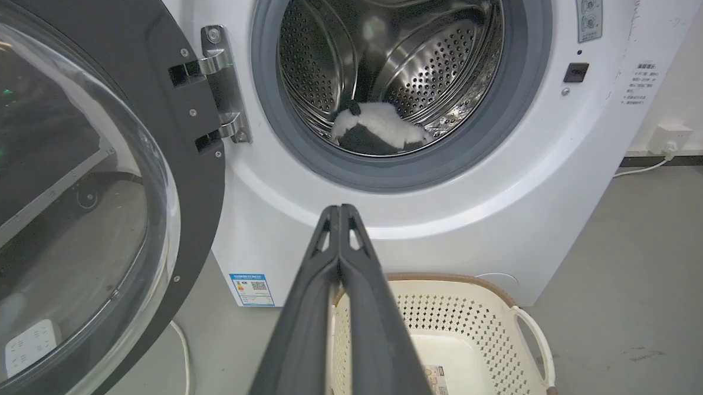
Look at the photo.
Which object, the plush at (380,128) or the surface at (180,323), has more distance to the camera? The surface at (180,323)
What's the distance from my viewpoint to the surface at (634,200)? 87.7cm
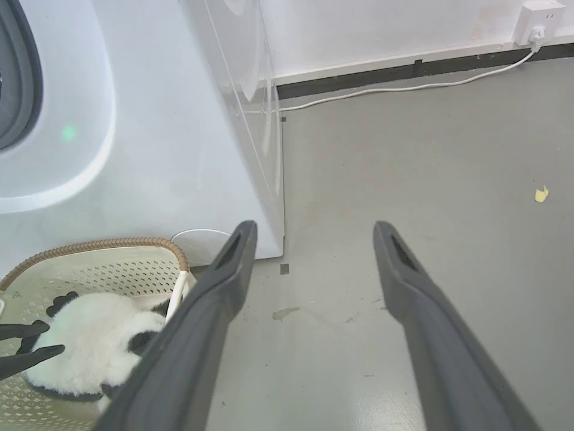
Which object, the yellow scrap at (541,193) or the surface at (137,76), has more distance to the camera? The yellow scrap at (541,193)
What's the distance from my viewpoint to the surface at (367,310)? 46.6cm
